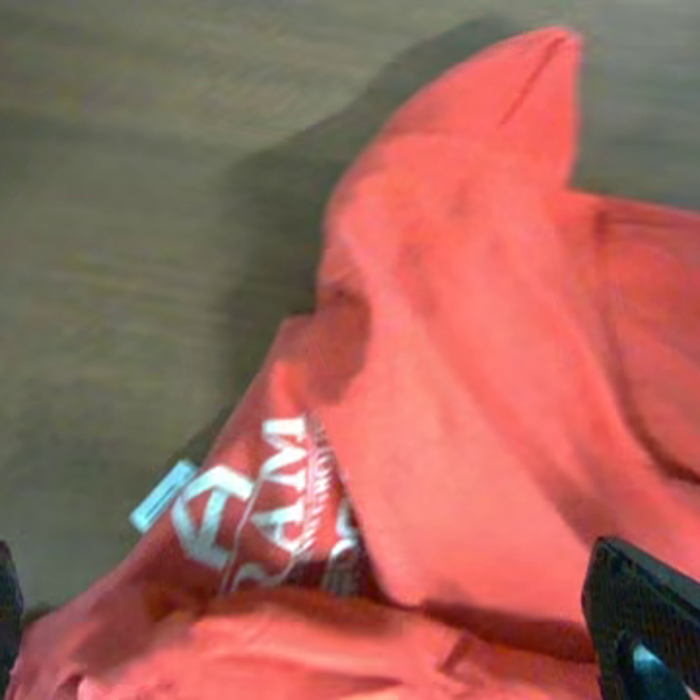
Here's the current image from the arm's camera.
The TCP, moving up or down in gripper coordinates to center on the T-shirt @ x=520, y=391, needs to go 64 mm down.
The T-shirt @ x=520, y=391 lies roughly 201 mm from the fingertips.
